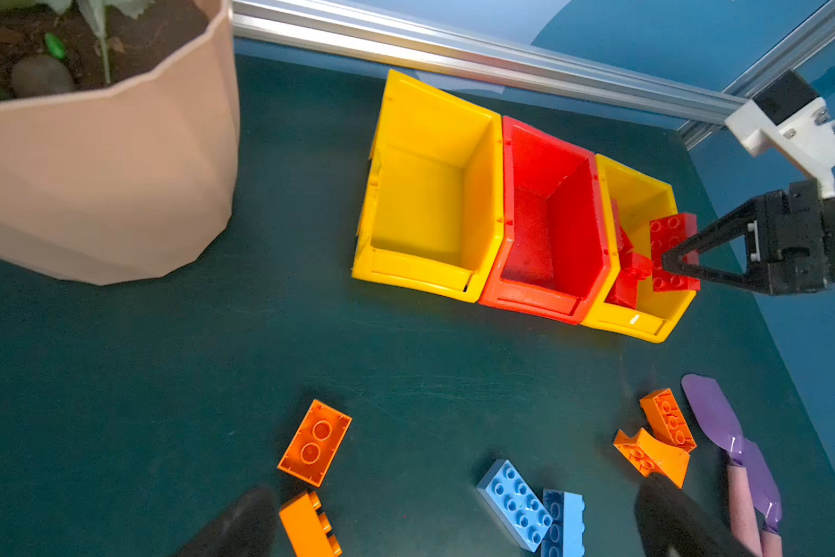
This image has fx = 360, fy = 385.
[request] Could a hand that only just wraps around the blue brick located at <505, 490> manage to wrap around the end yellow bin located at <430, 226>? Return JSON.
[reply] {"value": "no"}
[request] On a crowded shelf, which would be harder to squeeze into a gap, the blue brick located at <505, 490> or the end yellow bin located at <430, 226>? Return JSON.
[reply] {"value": "the end yellow bin"}
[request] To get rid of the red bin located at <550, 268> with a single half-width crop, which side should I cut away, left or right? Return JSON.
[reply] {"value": "right"}
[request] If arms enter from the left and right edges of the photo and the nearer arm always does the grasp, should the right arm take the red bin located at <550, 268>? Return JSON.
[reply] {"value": "yes"}
